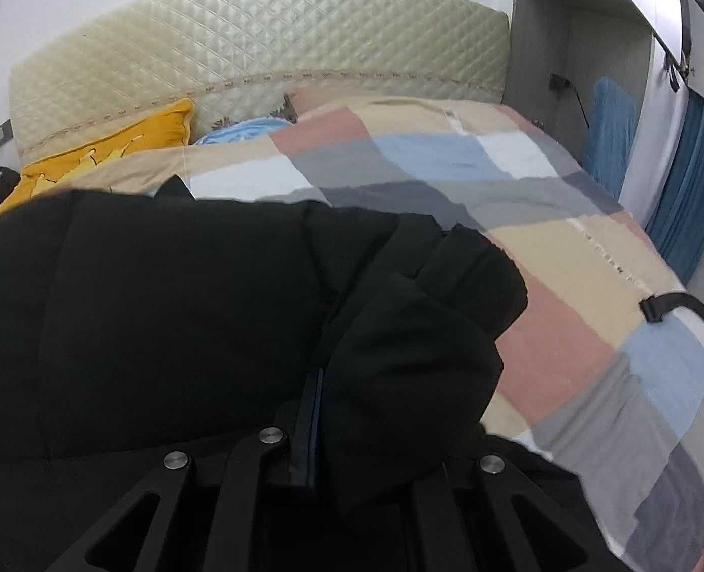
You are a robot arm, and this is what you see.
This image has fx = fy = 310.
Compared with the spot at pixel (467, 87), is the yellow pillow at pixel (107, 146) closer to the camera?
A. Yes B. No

A

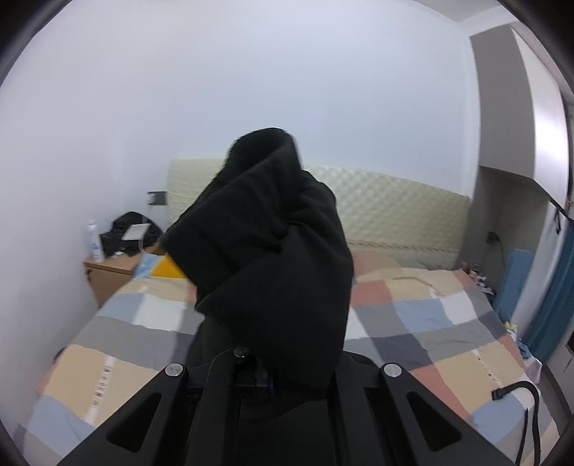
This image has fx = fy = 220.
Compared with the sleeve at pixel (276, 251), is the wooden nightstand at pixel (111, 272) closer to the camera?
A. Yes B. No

B

